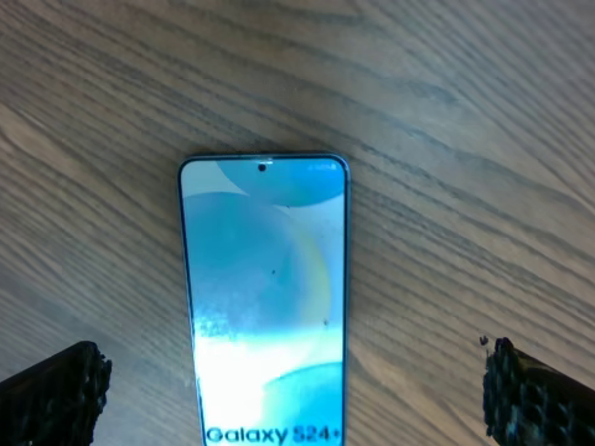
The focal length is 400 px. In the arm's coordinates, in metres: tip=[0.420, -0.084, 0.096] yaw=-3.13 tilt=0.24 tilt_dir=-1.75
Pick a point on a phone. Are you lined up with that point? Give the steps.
Phone: pixel (265, 202)
Going straight down, the gripper lands at: (290, 253)
Error right in the image ~ -0.011 m
Error up in the image ~ 0.024 m
Image right, in the arm's axes = (cos(yaw), sin(yaw)) = (cos(-3.13), sin(-3.13)) = (-1.000, -0.012)
Image up, in the arm's axes = (-sin(yaw), cos(yaw)) = (0.012, -1.000)
Move = error right * image right + error up * image up = -0.011 * (-1.000, -0.012) + 0.024 * (0.012, -1.000) = (0.011, -0.024) m
Goal = tip + move = (0.420, -0.084) + (0.011, -0.024) = (0.431, -0.108) m
Distance to move = sqrt(0.011**2 + (-0.024)**2) = 0.026 m
Lined up (within 0.02 m)? 0.026 >= 0.02, so no
